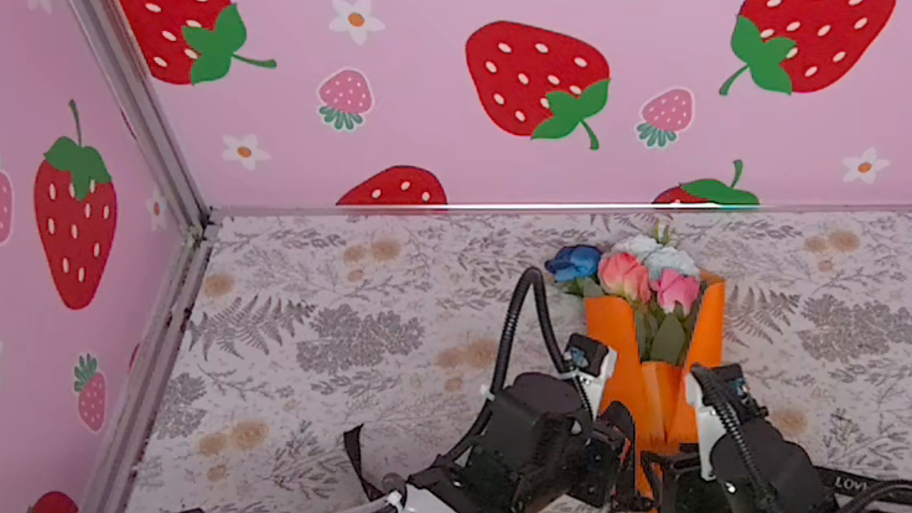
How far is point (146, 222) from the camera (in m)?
1.192
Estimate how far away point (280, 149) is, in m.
1.206
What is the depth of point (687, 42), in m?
1.091
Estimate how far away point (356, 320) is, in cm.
113.3
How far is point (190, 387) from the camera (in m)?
1.067
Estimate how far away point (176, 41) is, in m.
1.077
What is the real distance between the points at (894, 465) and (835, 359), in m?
0.148
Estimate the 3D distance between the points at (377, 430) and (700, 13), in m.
0.612
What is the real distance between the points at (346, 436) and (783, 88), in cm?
67.8
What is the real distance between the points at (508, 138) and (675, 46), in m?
0.250
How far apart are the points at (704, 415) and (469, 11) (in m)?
0.571
